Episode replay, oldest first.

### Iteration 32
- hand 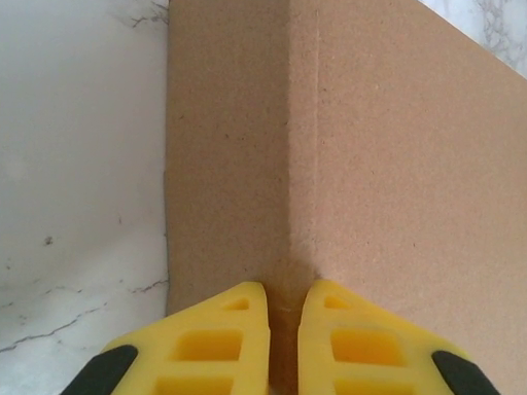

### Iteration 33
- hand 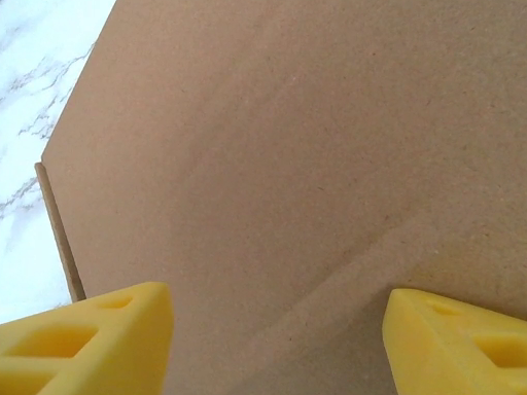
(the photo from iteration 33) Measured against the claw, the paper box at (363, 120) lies right.
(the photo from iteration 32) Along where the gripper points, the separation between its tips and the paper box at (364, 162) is 2.6 centimetres.
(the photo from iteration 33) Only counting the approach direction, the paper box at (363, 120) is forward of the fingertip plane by 2.5 centimetres.
